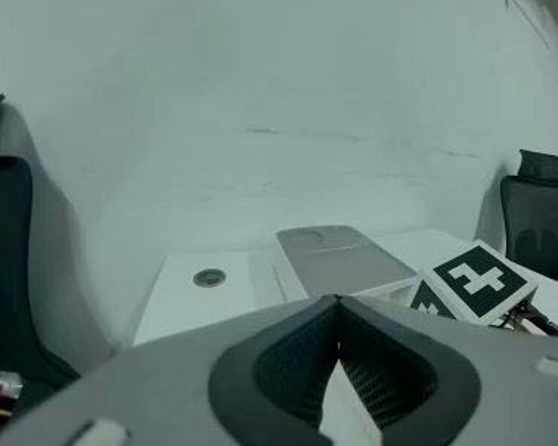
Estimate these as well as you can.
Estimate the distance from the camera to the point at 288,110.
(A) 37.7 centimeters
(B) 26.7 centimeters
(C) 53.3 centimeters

(C)

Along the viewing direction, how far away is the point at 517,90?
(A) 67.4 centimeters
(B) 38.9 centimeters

(A)

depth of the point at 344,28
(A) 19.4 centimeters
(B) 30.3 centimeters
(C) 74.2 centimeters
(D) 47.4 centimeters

(D)

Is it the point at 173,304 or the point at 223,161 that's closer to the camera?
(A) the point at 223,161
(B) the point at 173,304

(B)

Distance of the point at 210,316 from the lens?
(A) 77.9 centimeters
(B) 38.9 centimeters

(B)

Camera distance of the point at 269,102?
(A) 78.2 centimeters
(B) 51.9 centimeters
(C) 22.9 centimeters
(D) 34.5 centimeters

(B)

